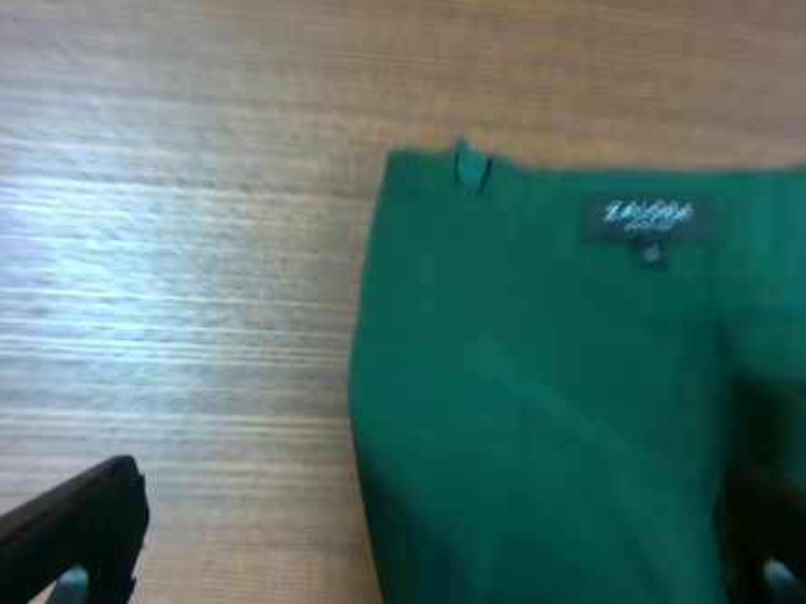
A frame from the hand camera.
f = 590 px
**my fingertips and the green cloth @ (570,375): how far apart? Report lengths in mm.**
102 mm

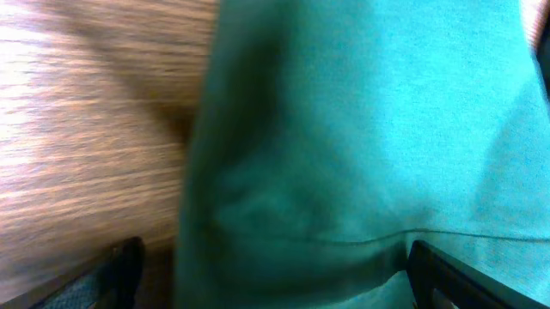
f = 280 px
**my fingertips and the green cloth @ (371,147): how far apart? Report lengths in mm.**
71 mm

